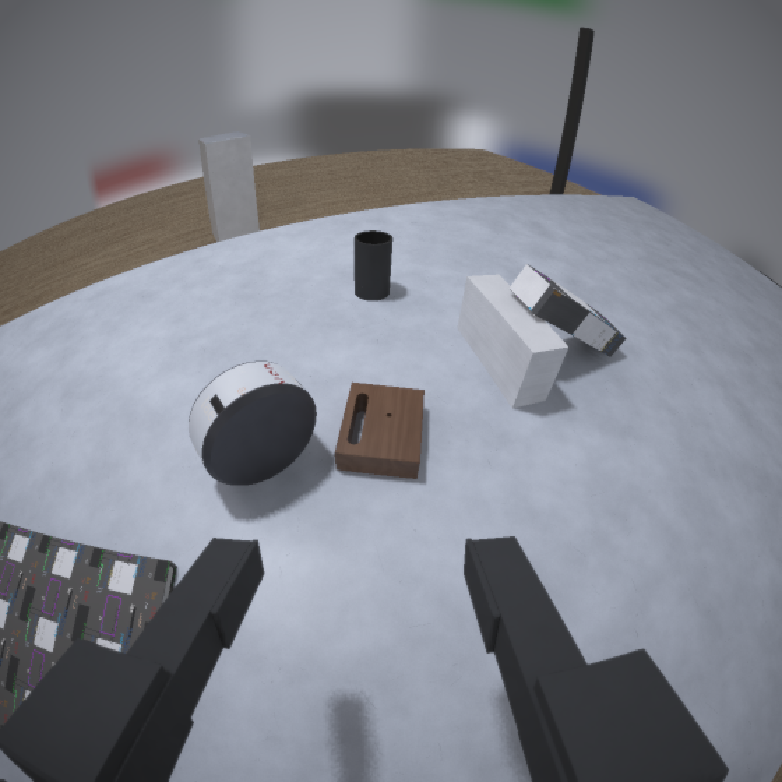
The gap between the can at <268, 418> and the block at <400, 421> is 0.018 m.
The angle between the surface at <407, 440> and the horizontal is 0 deg.
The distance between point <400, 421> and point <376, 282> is 0.200 m.
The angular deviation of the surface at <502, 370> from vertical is 0 deg.
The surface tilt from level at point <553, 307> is 90 deg.
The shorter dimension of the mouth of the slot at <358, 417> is 0.010 m.
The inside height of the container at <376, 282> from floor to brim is 0.067 m.
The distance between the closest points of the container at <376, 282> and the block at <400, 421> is 0.158 m.
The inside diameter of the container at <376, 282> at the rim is 0.037 m.
